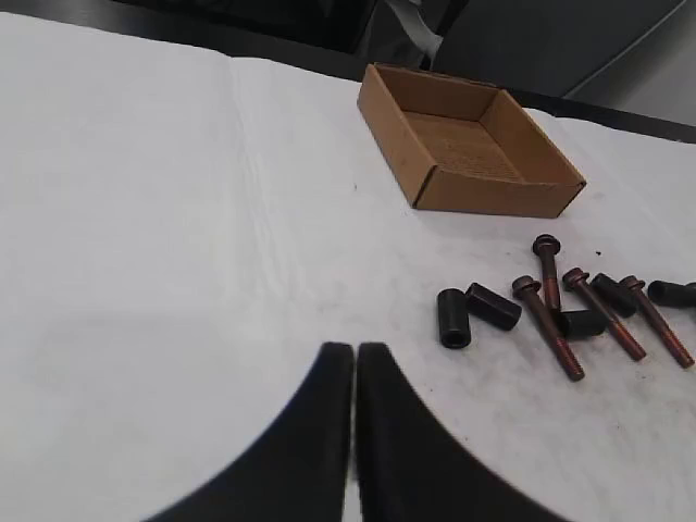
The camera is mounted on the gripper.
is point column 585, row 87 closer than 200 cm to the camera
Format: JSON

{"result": true}

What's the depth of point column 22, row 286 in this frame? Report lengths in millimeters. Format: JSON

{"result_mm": 251}

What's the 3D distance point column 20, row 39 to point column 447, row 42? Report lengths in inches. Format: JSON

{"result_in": 40.5}

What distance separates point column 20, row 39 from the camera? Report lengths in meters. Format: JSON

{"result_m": 0.400}

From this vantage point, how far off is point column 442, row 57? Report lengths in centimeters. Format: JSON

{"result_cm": 127.0}

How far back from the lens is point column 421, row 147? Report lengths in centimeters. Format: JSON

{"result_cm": 40.0}

